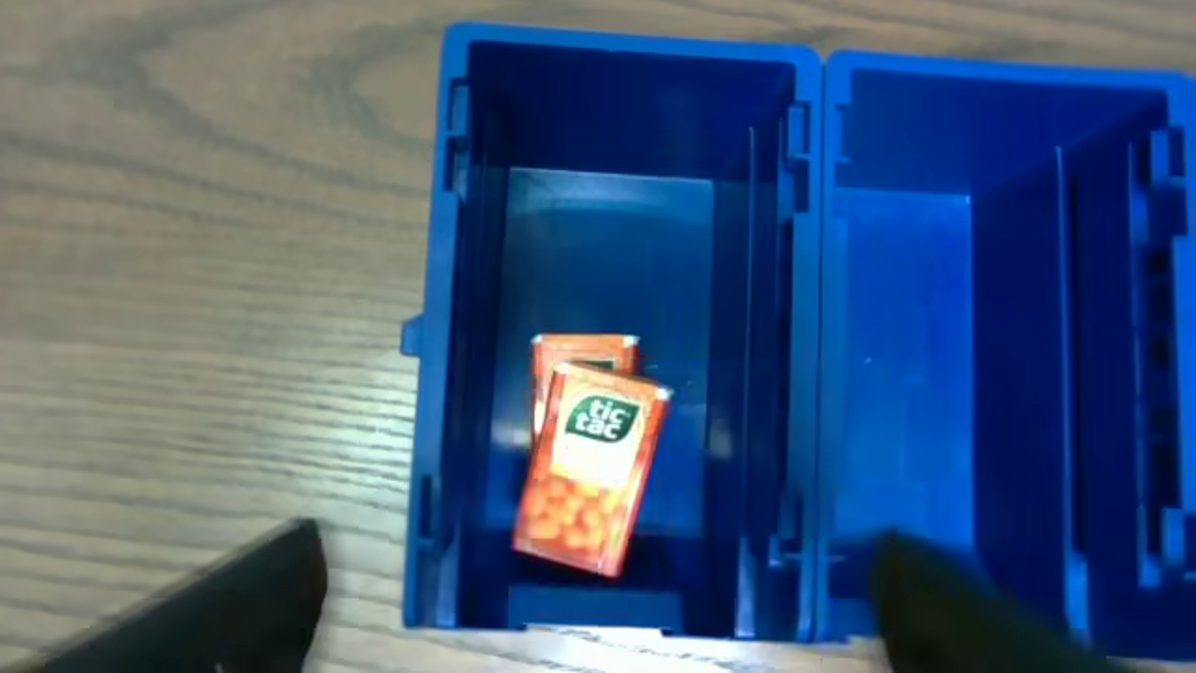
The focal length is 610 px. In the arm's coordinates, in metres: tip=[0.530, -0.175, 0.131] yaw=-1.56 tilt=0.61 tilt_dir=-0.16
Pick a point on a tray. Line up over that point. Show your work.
Tray: pixel (636, 43)
Spot straight below the gripper: (569, 494)
Gap right in the image ≈ 0.013 m
Gap up in the image ≈ 0.121 m
Image right, in the arm's axes = (cos(yaw), sin(yaw)) = (cos(-1.56), sin(-1.56)) = (0.011, -1.000)
Image up, in the arm's axes = (-sin(yaw), cos(yaw)) = (1.000, 0.011)
Move = gap right × image right + gap up × image up = 0.013 × (0.011, -1.000) + 0.121 × (1.000, 0.011) = (0.121, -0.012) m
New position = tip + move = (0.530, -0.175) + (0.121, -0.012) = (0.651, -0.187) m
Length of the move = √(0.121² + (-0.012)²) = 0.122 m
Lined up already (within 0.02 m)? 0.122 ≥ 0.02, so no
